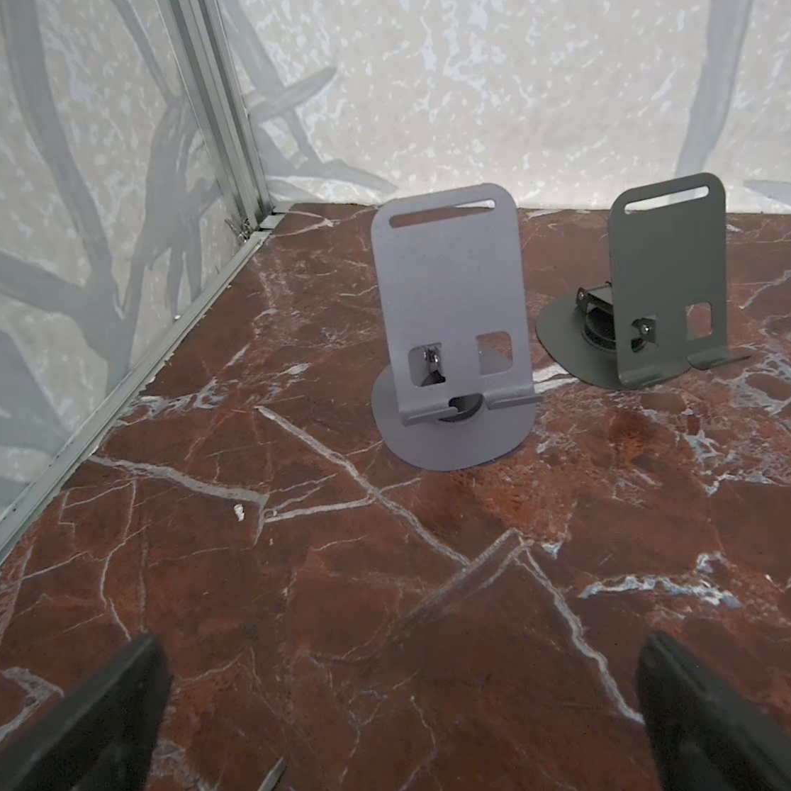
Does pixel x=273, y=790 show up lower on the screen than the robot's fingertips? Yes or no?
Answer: yes
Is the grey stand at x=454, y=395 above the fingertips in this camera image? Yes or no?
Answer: yes
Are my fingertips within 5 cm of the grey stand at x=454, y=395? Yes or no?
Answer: no
